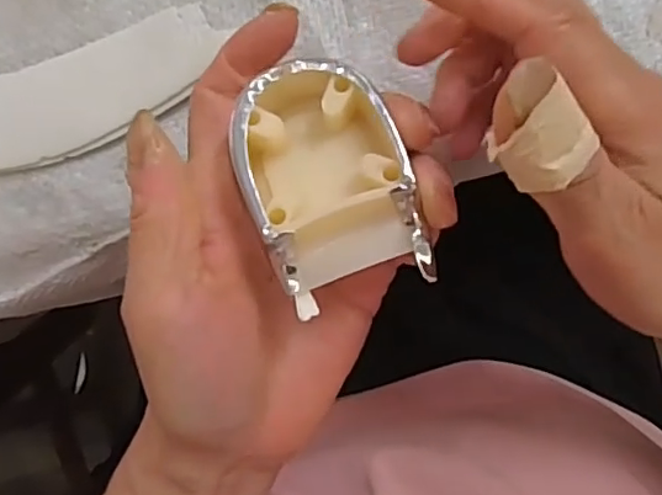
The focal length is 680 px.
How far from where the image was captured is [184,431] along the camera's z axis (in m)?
0.195

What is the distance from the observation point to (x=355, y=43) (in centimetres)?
26.4

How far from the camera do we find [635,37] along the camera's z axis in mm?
261

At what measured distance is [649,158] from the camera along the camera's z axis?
173 mm

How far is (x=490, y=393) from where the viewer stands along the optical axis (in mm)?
295

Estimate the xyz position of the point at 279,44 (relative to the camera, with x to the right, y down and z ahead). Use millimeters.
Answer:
(-16, -64, 214)

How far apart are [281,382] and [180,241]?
6.1cm

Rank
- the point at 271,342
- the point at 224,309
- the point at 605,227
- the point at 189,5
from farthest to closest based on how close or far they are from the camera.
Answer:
the point at 189,5 → the point at 271,342 → the point at 224,309 → the point at 605,227

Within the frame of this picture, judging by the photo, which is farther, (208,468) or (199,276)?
(208,468)

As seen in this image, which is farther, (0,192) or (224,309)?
(0,192)

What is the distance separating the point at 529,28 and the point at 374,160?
0.052 metres

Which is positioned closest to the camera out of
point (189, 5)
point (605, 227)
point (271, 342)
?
point (605, 227)

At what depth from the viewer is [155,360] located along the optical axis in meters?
0.188

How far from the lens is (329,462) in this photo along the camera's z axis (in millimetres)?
274

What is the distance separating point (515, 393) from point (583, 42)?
6.70 inches

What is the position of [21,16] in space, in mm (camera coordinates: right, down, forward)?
(-119, -89, 264)

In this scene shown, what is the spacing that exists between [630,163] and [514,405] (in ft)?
0.474

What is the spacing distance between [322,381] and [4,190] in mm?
150

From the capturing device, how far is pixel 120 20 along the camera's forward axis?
0.263 metres

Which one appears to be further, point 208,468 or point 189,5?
point 189,5

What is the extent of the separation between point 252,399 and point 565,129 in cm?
11.4

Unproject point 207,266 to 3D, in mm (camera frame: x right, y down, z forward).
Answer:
(-35, 5, 196)

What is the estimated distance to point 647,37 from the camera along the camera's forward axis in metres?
0.262
